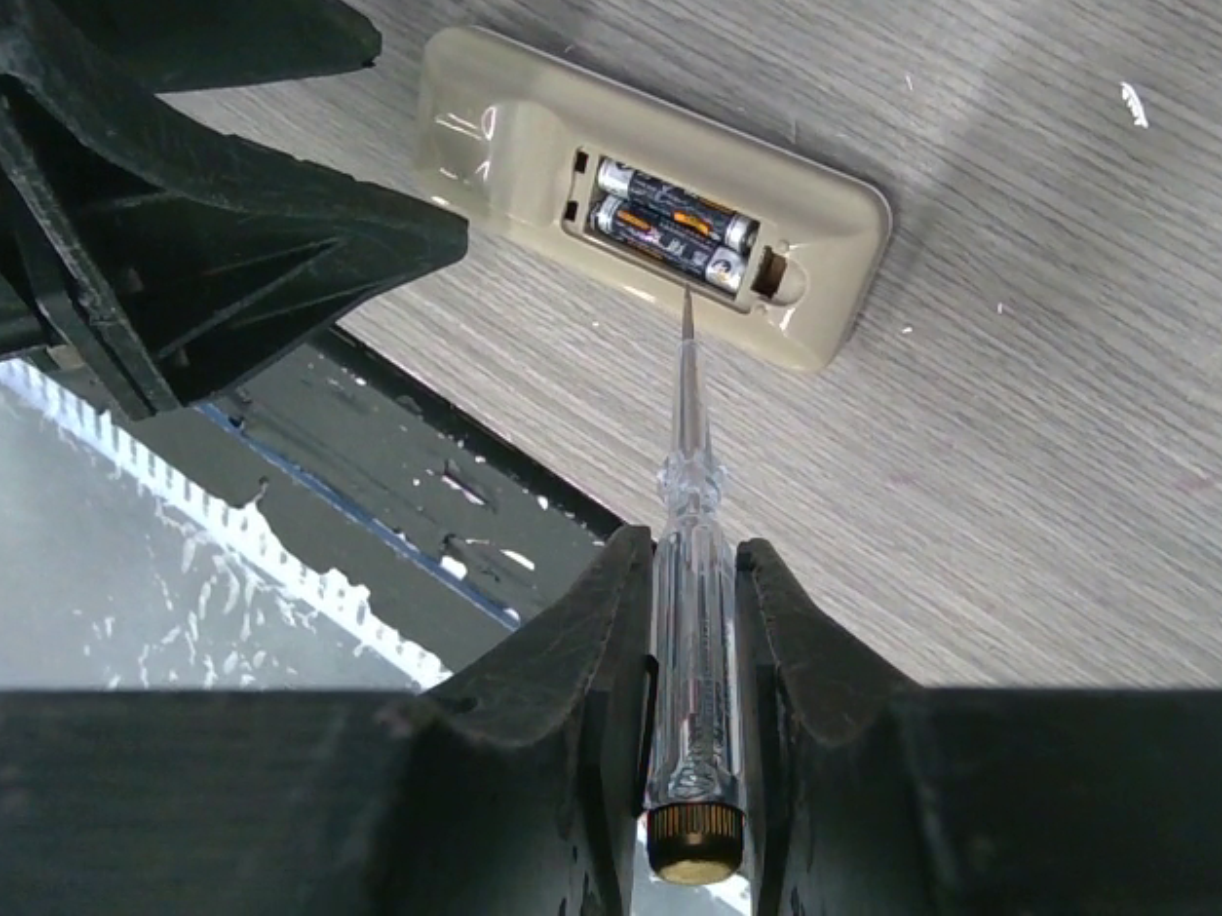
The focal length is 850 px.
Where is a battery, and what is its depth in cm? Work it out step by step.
Pixel: (725, 225)
Edge pixels: (598, 168), (748, 237)
Size in the image = sqrt((748 - 598)^2 + (237 - 168)^2) = 165 px
Actual size: about 4.2 cm
Depth = focal length * actual size / size in the image = 850 * 4.2 / 165 = 21.6 cm
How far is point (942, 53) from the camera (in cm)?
18.8
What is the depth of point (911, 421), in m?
0.23
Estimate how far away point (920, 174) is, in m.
0.20
